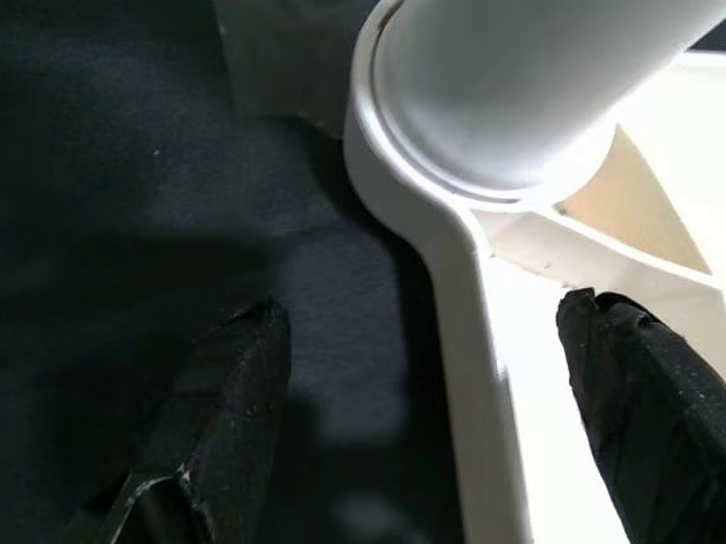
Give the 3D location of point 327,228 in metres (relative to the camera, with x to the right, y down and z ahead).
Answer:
(-0.010, -0.012, 0.148)

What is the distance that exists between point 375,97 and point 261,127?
3.9 centimetres

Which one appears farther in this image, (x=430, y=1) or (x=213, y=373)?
(x=430, y=1)

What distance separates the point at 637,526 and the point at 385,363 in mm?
77

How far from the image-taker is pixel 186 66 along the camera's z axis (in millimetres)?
148

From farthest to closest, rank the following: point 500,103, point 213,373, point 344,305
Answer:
point 344,305
point 500,103
point 213,373

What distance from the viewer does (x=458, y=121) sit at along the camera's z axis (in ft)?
0.372

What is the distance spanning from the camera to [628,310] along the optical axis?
8.6 centimetres

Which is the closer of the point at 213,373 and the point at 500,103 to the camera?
the point at 213,373

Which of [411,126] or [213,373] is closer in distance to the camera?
[213,373]

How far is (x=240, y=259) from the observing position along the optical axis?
0.142 meters

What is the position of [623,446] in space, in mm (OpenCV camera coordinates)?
(39, 26, 77)

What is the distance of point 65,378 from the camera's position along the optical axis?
0.411 feet

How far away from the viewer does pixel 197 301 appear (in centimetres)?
13.7

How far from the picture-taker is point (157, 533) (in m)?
0.061

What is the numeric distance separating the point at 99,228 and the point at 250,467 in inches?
3.43

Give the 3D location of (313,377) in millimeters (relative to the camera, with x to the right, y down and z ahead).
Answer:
(-13, 28, 138)

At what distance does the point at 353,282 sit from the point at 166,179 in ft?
0.189

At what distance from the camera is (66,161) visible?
0.138m

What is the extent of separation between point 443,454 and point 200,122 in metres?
0.112

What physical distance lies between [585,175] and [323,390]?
86mm

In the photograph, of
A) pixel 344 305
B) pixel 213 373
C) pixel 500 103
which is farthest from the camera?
pixel 344 305

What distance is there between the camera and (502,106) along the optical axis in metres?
0.105
